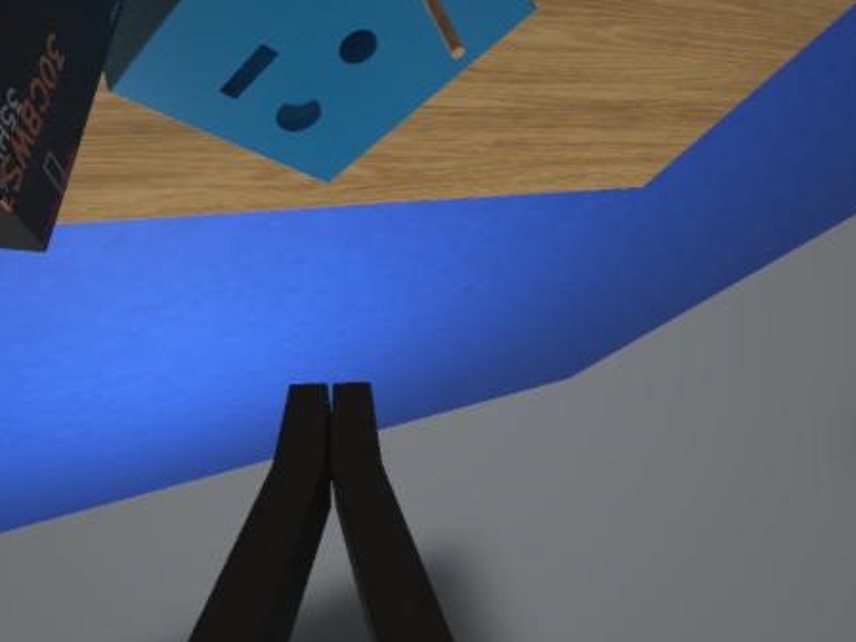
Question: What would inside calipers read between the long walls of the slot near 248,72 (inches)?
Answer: 0.3

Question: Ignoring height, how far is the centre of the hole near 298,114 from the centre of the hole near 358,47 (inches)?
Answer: 1.6

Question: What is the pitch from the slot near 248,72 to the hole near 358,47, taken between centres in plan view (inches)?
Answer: 1.8

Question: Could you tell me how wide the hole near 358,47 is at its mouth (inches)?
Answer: 0.7

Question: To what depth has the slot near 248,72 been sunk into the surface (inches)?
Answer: 0.3

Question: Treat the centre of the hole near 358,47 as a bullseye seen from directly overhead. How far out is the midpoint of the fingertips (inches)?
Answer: 2.8

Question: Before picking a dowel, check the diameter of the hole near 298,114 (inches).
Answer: 0.8

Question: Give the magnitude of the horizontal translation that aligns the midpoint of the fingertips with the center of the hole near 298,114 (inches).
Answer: 3.0

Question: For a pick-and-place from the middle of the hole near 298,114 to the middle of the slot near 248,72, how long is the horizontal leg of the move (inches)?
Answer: 1.4

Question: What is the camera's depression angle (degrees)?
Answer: 18

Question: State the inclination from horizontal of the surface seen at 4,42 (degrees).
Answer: 68

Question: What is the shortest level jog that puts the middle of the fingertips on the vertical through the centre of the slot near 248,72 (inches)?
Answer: 1.6

